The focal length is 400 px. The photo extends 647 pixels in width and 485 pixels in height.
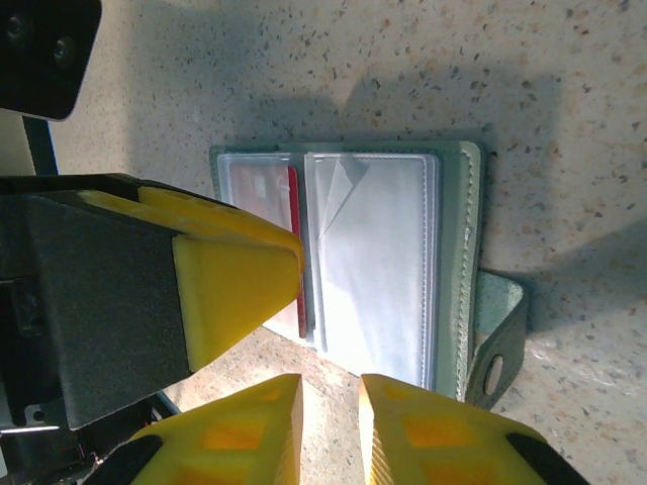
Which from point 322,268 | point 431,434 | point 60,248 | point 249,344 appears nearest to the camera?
point 431,434

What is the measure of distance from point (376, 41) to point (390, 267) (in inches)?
3.20

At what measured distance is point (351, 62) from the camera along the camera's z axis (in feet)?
0.493

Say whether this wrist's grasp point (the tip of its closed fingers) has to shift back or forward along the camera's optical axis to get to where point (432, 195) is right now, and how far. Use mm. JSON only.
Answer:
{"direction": "forward", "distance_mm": 36}

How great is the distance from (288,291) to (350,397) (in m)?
0.102

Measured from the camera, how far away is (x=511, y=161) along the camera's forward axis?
11.6 cm

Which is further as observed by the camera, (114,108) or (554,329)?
(114,108)

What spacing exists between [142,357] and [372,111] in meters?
0.112

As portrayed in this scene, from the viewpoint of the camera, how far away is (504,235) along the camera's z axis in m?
0.122

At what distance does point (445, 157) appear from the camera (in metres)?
0.125

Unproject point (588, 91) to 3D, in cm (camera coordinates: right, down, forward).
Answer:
(6.6, -3.9, 9.9)

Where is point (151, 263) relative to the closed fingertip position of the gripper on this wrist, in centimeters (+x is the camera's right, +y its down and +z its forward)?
(-4.3, -3.1, 0.1)

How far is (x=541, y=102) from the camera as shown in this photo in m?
0.107

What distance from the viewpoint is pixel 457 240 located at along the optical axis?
0.415ft

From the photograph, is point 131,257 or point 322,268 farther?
point 322,268

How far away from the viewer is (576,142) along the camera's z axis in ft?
0.337

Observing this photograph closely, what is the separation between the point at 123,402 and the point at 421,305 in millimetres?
97

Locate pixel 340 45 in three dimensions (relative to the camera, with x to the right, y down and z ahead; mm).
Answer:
(6, -78, 152)

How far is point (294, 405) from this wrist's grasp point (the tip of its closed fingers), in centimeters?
1.9

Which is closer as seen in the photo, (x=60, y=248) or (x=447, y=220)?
(x=60, y=248)

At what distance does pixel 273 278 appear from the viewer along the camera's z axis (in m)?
0.112

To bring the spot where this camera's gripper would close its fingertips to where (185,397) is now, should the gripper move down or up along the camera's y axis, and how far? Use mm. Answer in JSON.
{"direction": "down", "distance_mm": 111}

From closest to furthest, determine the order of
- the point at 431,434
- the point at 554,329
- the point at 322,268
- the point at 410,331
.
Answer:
1. the point at 431,434
2. the point at 554,329
3. the point at 410,331
4. the point at 322,268

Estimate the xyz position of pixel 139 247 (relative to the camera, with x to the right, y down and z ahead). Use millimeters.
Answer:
(-44, 0, 93)

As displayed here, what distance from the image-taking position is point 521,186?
0.115m

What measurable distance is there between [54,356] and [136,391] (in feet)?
0.087

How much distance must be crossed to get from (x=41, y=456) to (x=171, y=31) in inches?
15.97
